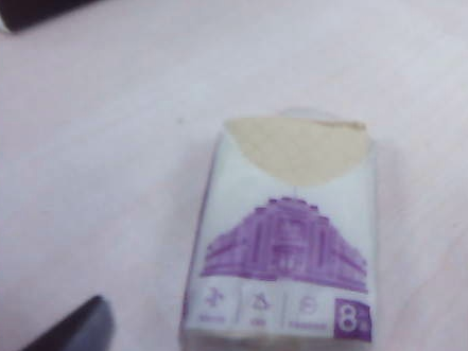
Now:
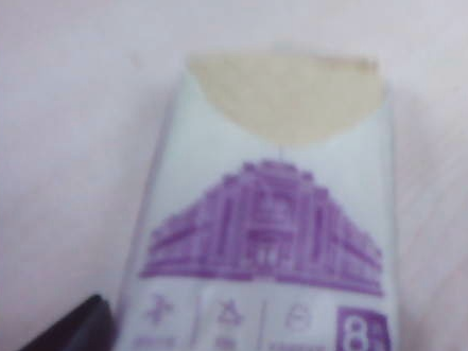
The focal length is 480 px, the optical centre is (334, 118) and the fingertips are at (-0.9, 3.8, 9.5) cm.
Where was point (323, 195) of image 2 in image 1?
[325, 221]
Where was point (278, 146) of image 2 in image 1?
[293, 187]
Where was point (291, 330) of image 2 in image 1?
[303, 313]
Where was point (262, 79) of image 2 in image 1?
[283, 137]
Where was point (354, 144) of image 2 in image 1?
[349, 184]
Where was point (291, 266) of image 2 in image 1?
[303, 270]
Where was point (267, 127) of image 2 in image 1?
[288, 171]
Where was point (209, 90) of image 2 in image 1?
[243, 146]
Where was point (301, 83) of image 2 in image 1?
[311, 140]
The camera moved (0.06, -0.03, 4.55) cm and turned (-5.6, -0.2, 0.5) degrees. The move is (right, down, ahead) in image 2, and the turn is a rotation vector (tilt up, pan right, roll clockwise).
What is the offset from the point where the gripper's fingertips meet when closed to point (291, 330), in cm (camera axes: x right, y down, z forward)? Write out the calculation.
Same point in image 1: (303, 313)
Lens distortion: small
Corrected for the turn = (303, 313) rotated by (5.6, 0.2, -0.5) degrees = (307, 260)
Shift in y = 260 - 330 = -70 px
Pixels from centre = 260 - 118 = 142 px
Depth = (focal length * move down - pixels from centre * move ahead) / shift = (480 * (-0.03) - 142 * 4.55) / (-70) = (-14.4 - 646.1) / (-70) = -660.5 / (-70) = 9.4 cm
Right of the camera = (x - centre x) * depth / focal length = (291 - 334) * 9.4 / 480 = -0.8 cm
Down from the camera = (y - centre y) * depth / focal length = (330 - 118) * 9.4 / 480 = 4.2 cm
From the fingertips = (right, down, depth) - fingertips = (-0.8, 4.2, 9.4) - (-0.9, 3.8, 9.5) = (0.1, 0.4, -0.1) cm
Between the fingers? yes
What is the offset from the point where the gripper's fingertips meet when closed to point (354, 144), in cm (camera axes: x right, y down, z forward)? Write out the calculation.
Same point in image 1: (349, 184)
Lens distortion: small
Corrected for the turn = (349, 184) rotated by (5.6, 0.2, -0.5) degrees = (351, 137)
Shift in y = 137 - 144 = -7 px, too small to triangulate
Depth ~ 11.4 cm
Right of the camera = (x - centre x) * depth / focal length = (354 - 334) * 11.4 / 480 = 0.5 cm
Down from the camera = (y - centre y) * depth / focal length = (144 - 118) * 11.4 / 480 = 0.6 cm
From the fingertips = (right, down, depth) - fingertips = (0.5, 0.6, 11.4) - (-0.9, 3.8, 9.5) = (1.4, -3.2, 1.9) cm
Between the fingers? no
